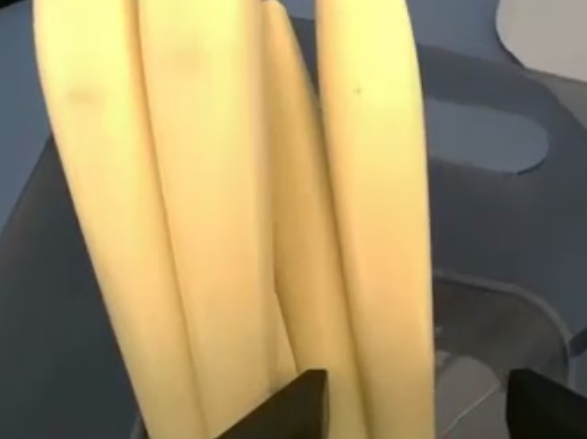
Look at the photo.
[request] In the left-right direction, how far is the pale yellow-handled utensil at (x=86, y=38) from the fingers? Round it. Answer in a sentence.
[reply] The lateral move that lines the hand up with the pale yellow-handled utensil at (x=86, y=38) is 5 cm left.
